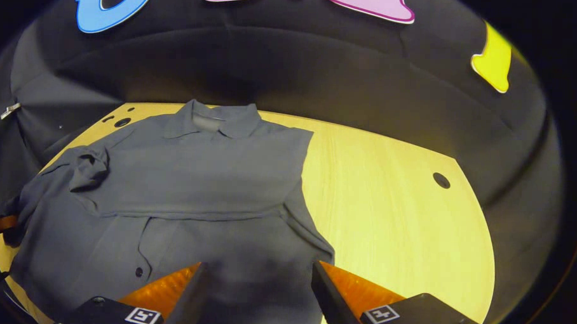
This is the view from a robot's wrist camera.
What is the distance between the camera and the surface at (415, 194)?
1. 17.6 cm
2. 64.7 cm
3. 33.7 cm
3
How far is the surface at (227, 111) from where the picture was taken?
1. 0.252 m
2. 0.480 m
2
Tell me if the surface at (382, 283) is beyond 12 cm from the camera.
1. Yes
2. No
1
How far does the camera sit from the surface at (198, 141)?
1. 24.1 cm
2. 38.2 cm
2
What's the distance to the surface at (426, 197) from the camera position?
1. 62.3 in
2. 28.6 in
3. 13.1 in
3
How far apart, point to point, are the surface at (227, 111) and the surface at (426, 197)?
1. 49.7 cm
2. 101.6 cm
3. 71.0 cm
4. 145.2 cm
1
